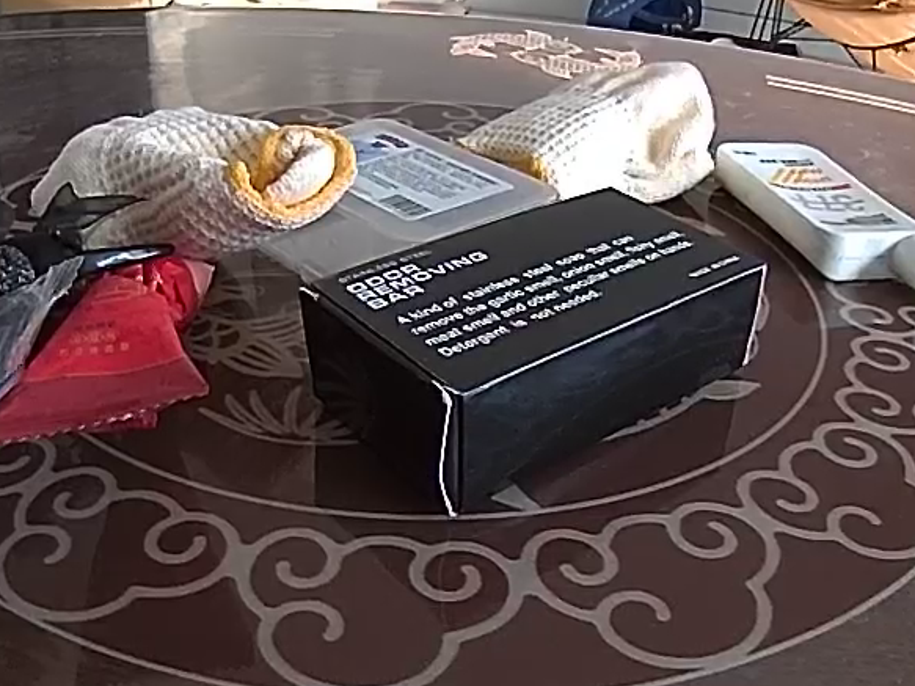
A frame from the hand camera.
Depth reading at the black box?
Approximately 0.193 m.
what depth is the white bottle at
The depth is 0.307 m.
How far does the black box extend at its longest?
Estimated 0.109 m.
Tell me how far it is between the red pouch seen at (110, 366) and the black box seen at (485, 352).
Close to 0.075 m.
